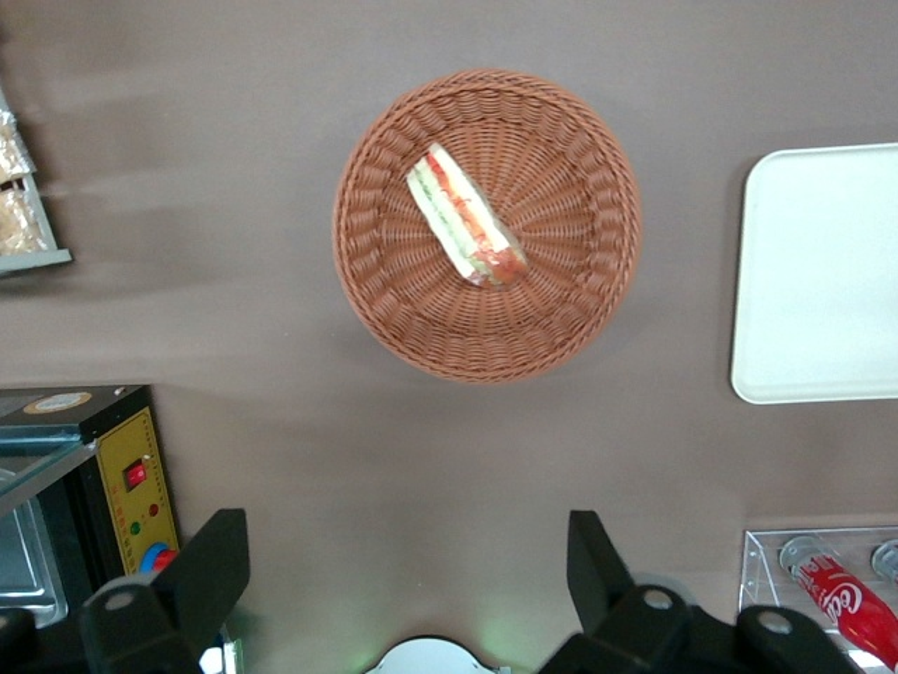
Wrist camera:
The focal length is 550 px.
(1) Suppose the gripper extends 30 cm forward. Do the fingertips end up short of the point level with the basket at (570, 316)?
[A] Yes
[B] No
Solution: A
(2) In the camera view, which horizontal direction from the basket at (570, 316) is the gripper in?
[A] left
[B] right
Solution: A
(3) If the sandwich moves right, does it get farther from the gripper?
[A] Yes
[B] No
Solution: A
